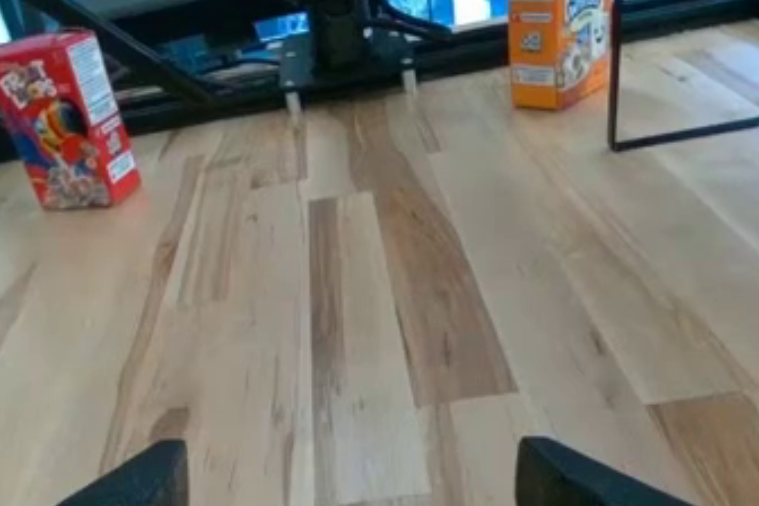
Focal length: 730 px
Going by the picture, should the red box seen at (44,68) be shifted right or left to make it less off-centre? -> Right
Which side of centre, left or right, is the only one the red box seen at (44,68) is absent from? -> Right
